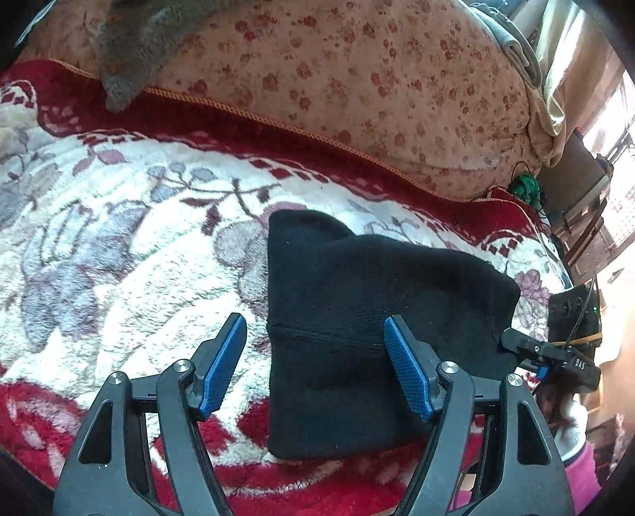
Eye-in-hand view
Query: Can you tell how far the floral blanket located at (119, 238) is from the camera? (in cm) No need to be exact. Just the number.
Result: 14
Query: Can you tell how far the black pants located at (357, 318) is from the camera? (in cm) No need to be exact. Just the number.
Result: 13
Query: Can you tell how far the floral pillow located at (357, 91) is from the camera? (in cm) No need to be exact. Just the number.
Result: 36
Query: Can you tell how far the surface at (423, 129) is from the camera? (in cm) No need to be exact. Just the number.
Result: 42
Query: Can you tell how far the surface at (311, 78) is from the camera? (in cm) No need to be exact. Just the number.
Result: 33
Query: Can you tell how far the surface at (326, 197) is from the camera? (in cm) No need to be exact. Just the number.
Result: 30
